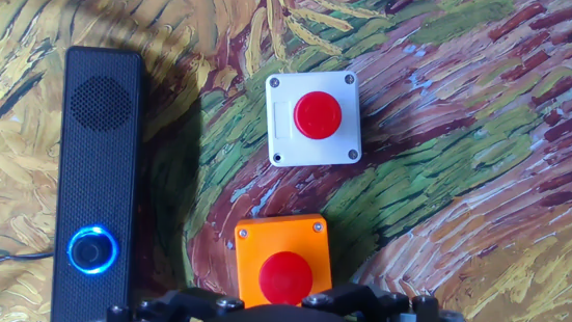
What's the depth to the orange box seen at column 281, row 267? Its depth is about 33.7 cm.
Of the two, the point at column 289, row 133 and the point at column 35, row 169, which is closest to the camera? The point at column 289, row 133 is closer.
The point at column 372, row 89 is how far from the camera? About 42.6 cm from the camera.
Please tell me the depth of the point at column 342, row 51 as seen from the camera. Somewhere near 42.5 cm.
